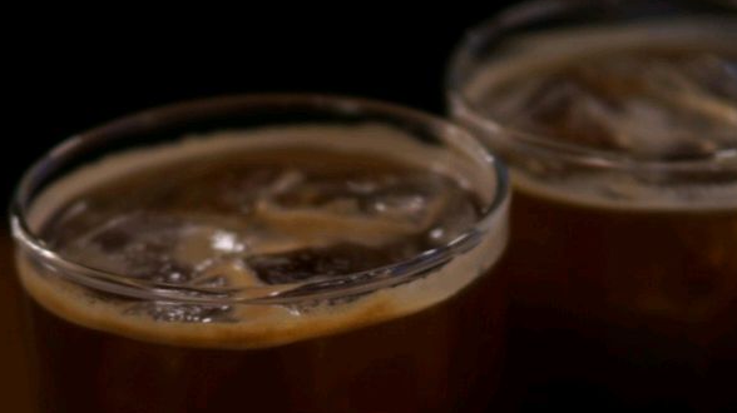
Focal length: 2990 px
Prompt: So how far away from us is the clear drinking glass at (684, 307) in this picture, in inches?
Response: 21 inches

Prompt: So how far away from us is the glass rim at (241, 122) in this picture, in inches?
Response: 22 inches

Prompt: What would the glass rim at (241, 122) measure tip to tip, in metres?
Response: 0.09 metres

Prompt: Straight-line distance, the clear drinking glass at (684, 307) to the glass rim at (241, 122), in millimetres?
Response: 89 millimetres

